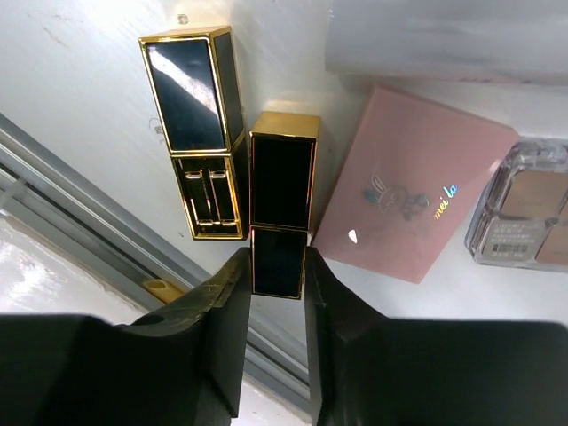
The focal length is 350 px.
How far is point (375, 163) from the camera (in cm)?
12.6
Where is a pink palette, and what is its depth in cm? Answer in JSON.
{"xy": [422, 160], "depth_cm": 12.4}
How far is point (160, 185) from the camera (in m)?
0.15
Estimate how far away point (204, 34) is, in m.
0.10
